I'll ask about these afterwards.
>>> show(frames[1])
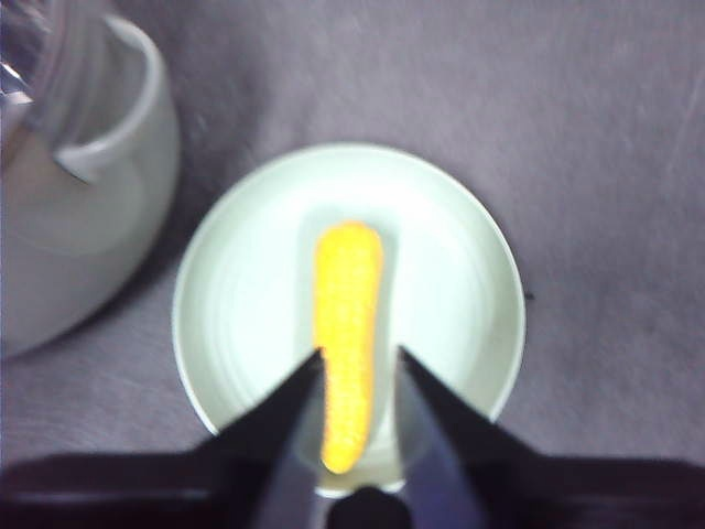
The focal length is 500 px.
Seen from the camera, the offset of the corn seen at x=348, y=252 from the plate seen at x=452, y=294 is 2.5 inches to the left, 1.0 inches up and 1.1 inches back.
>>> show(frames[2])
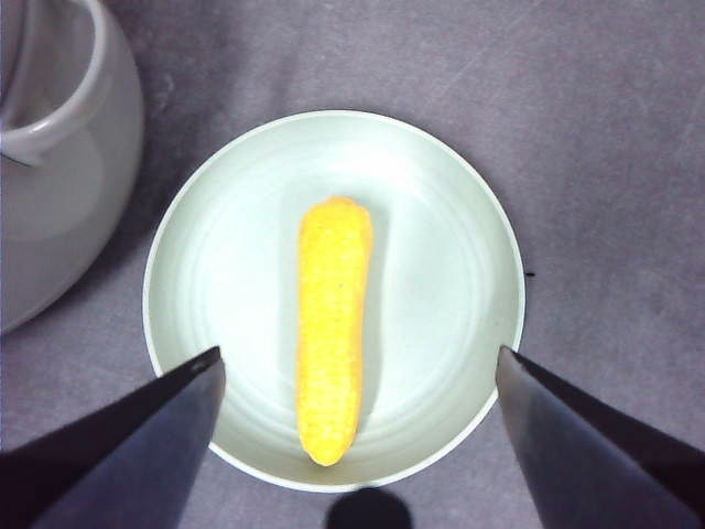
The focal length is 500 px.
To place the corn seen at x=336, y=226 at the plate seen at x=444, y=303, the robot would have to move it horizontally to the right in the image.
